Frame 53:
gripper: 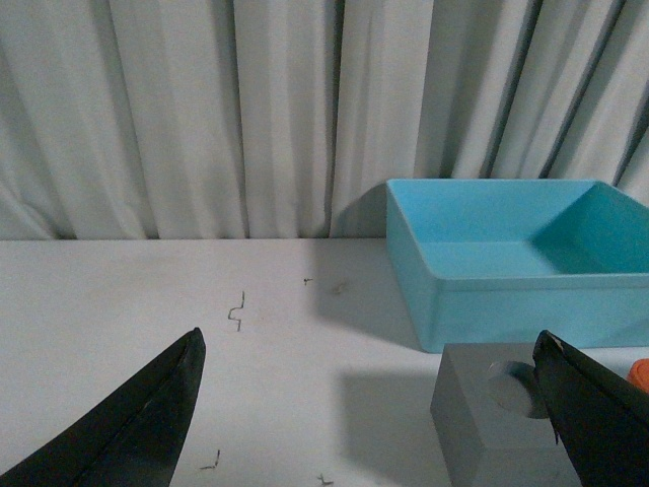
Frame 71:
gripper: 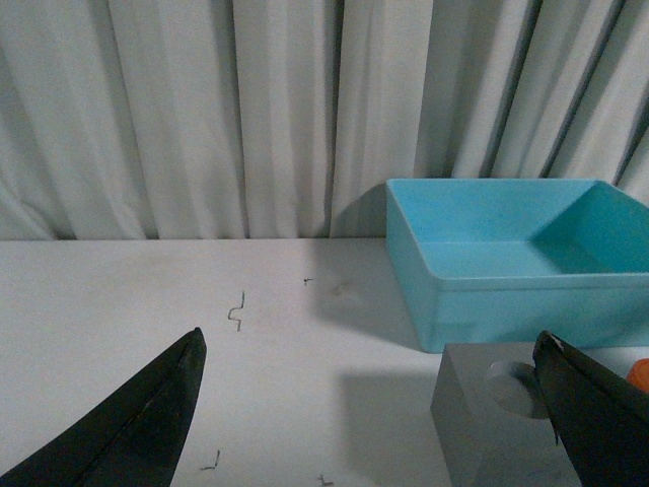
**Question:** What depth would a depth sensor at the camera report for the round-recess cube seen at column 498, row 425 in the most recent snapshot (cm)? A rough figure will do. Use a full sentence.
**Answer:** Seen from the camera, the round-recess cube seen at column 498, row 425 in the most recent snapshot lies at a depth of 25 cm.

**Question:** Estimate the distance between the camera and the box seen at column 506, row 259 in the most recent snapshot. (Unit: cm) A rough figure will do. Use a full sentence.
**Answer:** Along the camera's viewing axis, the box seen at column 506, row 259 in the most recent snapshot is 58 cm out.

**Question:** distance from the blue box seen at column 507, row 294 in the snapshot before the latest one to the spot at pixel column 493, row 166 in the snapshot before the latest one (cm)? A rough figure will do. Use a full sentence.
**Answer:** The estimated distance from the spot at pixel column 493, row 166 in the snapshot before the latest one to the blue box seen at column 507, row 294 in the snapshot before the latest one is 27 cm.

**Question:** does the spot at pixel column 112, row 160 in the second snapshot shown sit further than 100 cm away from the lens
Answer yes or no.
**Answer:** no

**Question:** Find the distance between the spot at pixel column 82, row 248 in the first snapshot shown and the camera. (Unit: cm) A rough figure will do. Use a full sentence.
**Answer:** The spot at pixel column 82, row 248 in the first snapshot shown has a depth from the camera of 59 cm.

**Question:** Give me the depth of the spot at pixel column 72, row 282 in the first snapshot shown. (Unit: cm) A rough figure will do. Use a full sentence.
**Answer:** The range from the camera to the spot at pixel column 72, row 282 in the first snapshot shown is 52 cm.

